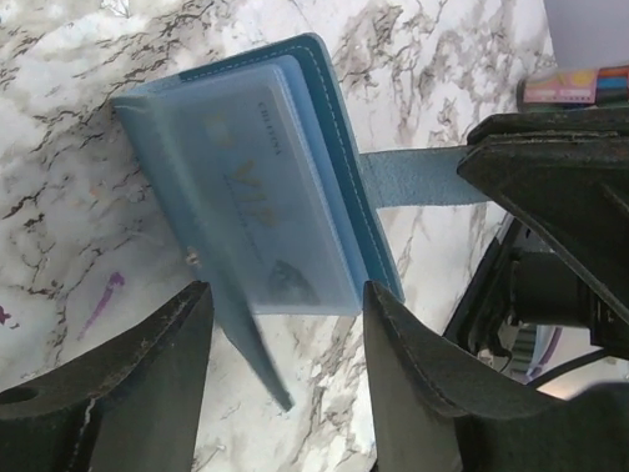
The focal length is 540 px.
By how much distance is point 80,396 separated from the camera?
2.84 inches

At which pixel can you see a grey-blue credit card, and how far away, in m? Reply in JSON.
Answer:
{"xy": [258, 186], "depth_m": 0.177}

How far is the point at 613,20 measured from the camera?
57.5cm

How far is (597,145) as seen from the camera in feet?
0.458

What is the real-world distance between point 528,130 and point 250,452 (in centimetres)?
18.2

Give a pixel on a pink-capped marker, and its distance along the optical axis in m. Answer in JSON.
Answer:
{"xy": [615, 83], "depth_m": 0.449}

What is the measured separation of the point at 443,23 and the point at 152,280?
0.299 meters

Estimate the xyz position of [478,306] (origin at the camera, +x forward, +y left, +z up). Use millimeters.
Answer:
(420, -127, -54)

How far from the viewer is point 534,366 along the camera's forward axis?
0.515 meters

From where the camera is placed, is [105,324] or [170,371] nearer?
[170,371]

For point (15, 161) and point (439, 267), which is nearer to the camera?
point (15, 161)

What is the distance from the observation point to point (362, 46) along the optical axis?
31.3 centimetres

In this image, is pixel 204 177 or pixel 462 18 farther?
pixel 462 18

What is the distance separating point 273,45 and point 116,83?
0.066 meters

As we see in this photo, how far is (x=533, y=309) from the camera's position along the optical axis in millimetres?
444

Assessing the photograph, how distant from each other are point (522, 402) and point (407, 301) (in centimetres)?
28.5

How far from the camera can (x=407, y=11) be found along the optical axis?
0.353 metres

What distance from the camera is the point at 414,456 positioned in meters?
0.079

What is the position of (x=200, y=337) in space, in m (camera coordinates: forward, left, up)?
(0.127, 0.027, -0.024)
